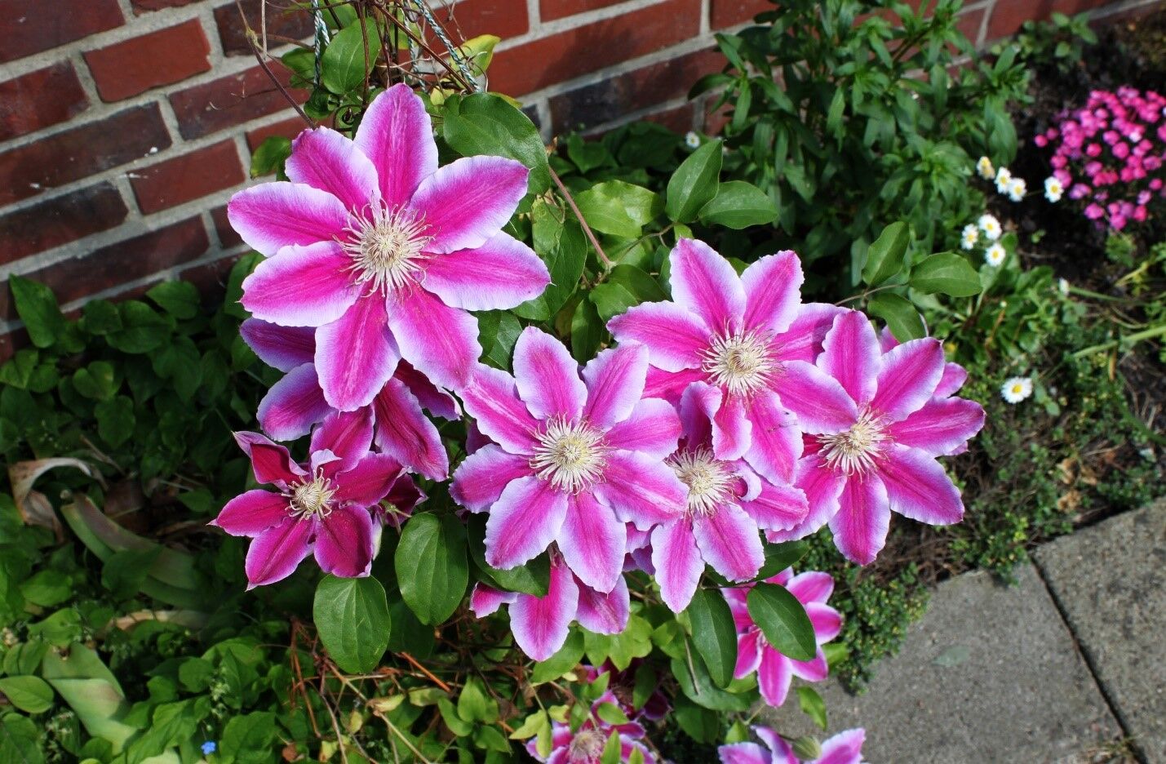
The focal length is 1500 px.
How much distance separates the camera from the surface at (393, 418), in cm?
Answer: 80.4 cm
If you measured from the camera, would the red brick at (630, 90) or the magenta flower at (386, 250) be closer?
Answer: the magenta flower
So which is further, the surface at (154, 403) or the green leaf at (432, 566)?
Answer: the surface at (154, 403)
Looking at this photo, what's the depth of the pink striped petal at (488, 275), in cm?
Answer: 77.0 cm
Pick the farther one: the flower center at (386, 247) or the surface at (41, 131).
Answer: the surface at (41, 131)
Let me know whether the surface at (2, 415) is farther from the camera than 300 cm. Reply YES or NO.
Answer: NO
Between the green leaf at (432, 566) and the pink striped petal at (488, 275), what's the distance, in cm?
Answer: 17.0 cm
